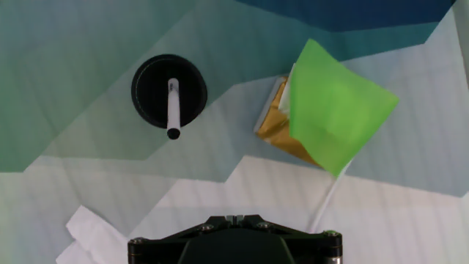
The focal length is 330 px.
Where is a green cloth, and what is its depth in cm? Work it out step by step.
Pixel: (342, 105)
Opposite edges: (291, 85), (368, 138)
Span in the image = √((368 − 291)² + (138 − 85)²) = 93 px
Actual span ≈ 13.3 cm
Depth = focal length × actual span / span in the image = 330 × 13.3 / 93 = 47.2 cm
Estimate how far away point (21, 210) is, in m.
0.51
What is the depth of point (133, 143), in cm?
50.8
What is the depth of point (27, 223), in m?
0.51
